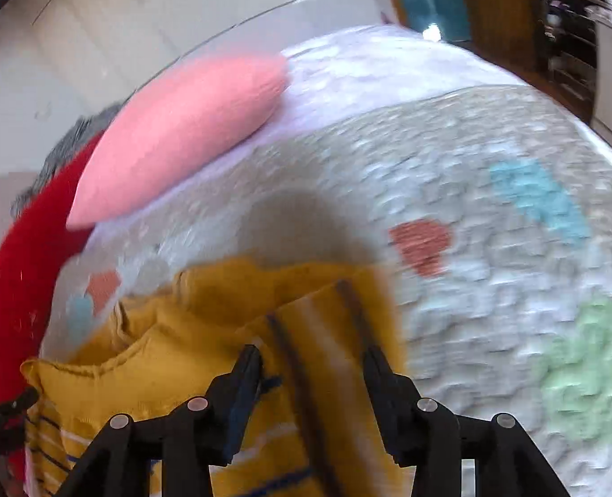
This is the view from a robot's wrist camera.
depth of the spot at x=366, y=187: 0.211 m
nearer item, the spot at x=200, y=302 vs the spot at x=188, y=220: the spot at x=200, y=302
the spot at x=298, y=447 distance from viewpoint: 0.095 m
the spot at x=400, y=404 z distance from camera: 0.071 m
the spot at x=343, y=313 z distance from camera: 0.125 m
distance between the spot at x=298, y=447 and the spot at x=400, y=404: 0.055 m
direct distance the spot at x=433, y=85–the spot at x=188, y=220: 0.344 m
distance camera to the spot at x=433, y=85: 0.283 m
